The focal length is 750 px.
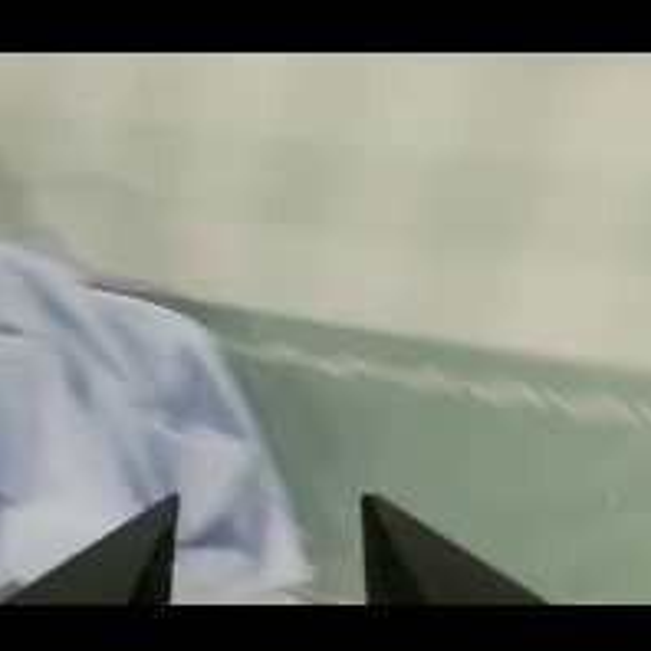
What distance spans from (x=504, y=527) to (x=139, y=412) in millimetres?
179

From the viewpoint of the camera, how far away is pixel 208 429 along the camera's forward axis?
0.362 m

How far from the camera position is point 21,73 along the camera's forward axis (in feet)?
1.222

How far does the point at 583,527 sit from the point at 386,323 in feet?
0.393

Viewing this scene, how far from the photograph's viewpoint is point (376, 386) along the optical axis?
0.342 m

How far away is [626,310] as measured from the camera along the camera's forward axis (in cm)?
31.1

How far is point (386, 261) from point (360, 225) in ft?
0.064

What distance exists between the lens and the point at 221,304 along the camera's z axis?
358 mm

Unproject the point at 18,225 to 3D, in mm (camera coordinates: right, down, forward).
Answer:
(-160, -53, 385)

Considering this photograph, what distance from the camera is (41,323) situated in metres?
0.363

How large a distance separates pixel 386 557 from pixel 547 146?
20.1 cm

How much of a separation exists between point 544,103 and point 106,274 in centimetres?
21.4

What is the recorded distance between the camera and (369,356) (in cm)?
34.2

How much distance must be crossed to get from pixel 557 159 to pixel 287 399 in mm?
154

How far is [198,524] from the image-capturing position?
36.6 cm

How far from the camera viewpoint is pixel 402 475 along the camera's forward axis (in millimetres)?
344

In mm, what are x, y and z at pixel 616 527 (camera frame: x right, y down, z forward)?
(121, 85, 321)

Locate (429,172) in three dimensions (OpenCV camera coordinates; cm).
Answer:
(4.3, -6.4, 32.5)
